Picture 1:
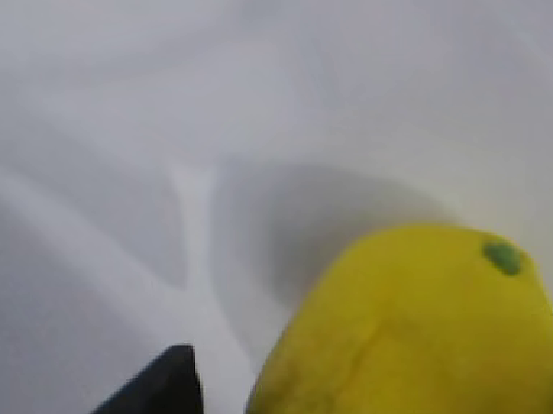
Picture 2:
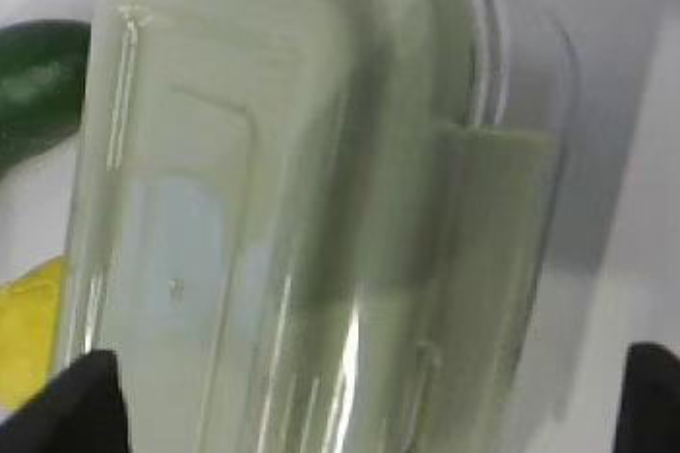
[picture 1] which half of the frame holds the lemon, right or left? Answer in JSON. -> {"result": "right"}
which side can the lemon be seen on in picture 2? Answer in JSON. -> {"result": "left"}
